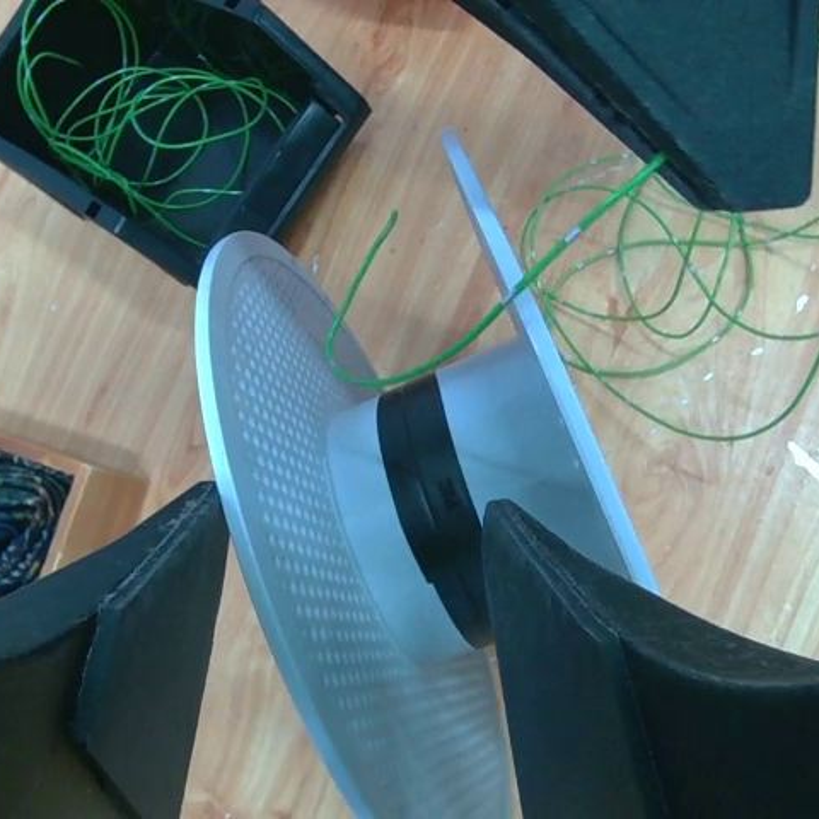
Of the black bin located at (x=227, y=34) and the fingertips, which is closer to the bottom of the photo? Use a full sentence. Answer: The fingertips are closer to the bottom edge than the black bin located at (x=227, y=34).
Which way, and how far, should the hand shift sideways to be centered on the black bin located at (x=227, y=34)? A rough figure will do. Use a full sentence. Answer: To line the gripper up with the black bin, it needs to move 7 centimeters to the left.
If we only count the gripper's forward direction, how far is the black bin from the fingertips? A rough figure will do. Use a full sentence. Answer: For the fingertips to be even with the black bin, the arm must advance 28 centimeters.
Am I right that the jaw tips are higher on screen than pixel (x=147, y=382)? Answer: No.
